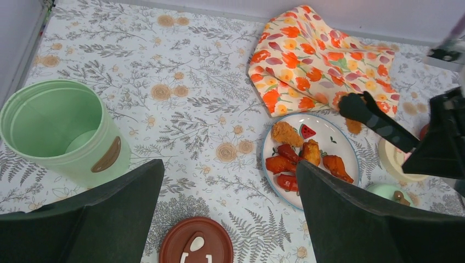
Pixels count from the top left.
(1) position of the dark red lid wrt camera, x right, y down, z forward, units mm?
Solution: (-53, 150, 378)
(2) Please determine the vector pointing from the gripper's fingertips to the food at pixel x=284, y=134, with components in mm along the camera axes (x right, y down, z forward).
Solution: (100, -18, 300)
